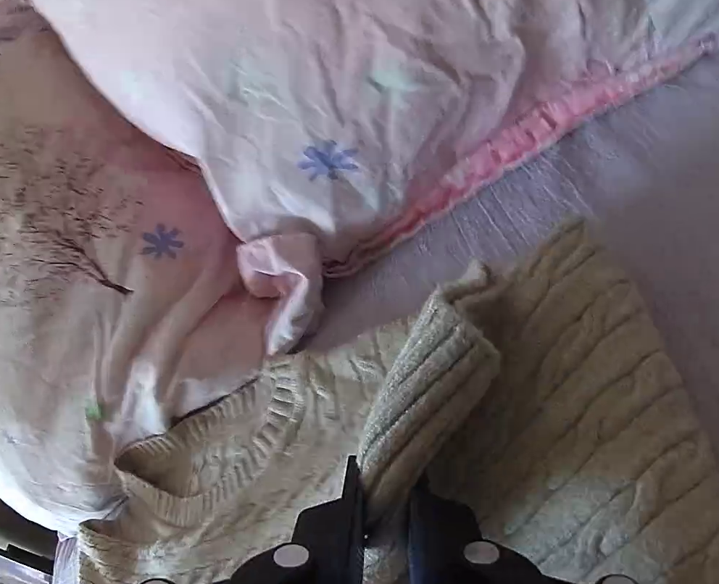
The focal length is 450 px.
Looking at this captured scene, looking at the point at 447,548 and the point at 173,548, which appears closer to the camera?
the point at 447,548

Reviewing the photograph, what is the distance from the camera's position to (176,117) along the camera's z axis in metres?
0.183

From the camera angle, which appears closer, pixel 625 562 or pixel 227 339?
pixel 625 562

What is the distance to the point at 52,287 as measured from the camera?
0.783 ft

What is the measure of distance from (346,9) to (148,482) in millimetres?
330

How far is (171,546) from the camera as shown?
24.2cm

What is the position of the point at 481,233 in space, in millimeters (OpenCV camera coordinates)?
(56, -28, 202)

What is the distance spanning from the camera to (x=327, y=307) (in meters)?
0.264

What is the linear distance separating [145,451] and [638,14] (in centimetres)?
40.3

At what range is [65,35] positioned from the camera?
0.587ft

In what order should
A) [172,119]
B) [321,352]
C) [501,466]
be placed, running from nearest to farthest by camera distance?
[501,466]
[172,119]
[321,352]

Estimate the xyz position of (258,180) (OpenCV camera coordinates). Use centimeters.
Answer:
(-4.7, -5.3, 20.3)

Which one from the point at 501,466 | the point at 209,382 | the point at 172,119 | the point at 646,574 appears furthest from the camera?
the point at 209,382

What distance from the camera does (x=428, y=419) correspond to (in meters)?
0.101

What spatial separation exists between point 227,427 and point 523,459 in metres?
0.215

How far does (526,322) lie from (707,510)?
0.224 feet

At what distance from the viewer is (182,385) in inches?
10.29

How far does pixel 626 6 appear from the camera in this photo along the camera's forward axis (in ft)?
0.445

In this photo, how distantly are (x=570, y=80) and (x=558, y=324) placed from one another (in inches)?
5.30

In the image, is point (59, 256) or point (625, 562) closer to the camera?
point (625, 562)

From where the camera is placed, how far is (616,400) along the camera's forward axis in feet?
0.299

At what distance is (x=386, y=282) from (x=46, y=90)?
24.6cm

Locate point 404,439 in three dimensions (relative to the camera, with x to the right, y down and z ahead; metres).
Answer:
(0.010, 0.034, 0.100)
